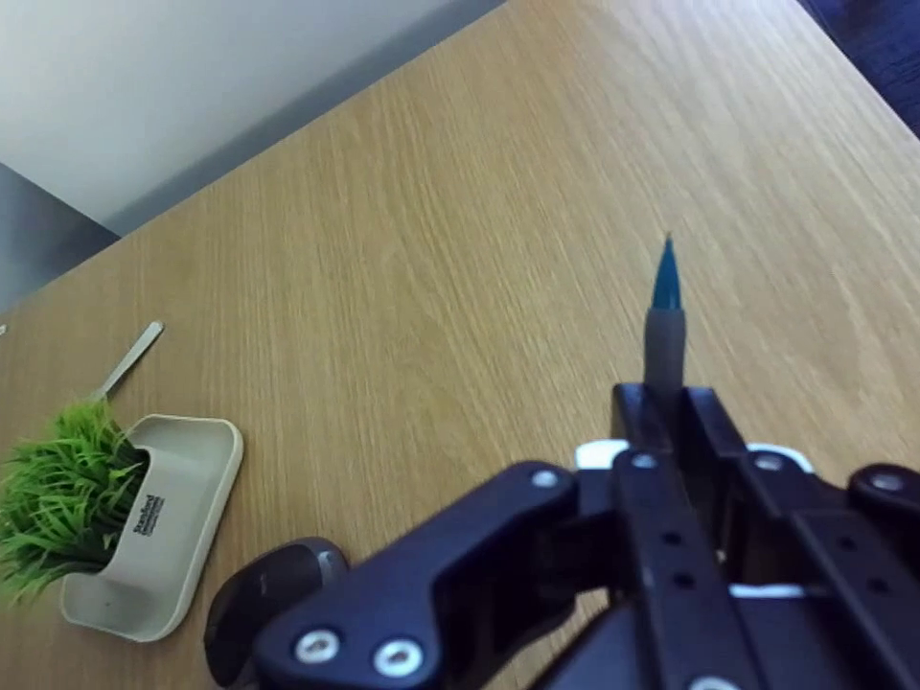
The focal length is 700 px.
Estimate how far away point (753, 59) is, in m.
0.422
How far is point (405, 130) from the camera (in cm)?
53.0
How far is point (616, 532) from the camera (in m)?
0.118
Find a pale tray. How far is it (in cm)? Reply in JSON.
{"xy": [202, 456], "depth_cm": 46.9}
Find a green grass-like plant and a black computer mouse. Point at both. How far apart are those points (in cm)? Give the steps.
Green grass-like plant: at (55, 498), depth ≈ 38.6 cm
Black computer mouse: at (261, 599), depth ≈ 37.1 cm
Offset in the image plane ≈ 12.9 cm
Depth offset = 38.6 - 37.1 = 1.5 cm
Straight-line distance = √(offset in the image plane² + depth offset²) = √(12.9² + 1.5²) = 13.0 cm
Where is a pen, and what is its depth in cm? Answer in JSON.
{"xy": [665, 340], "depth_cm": 15.7}
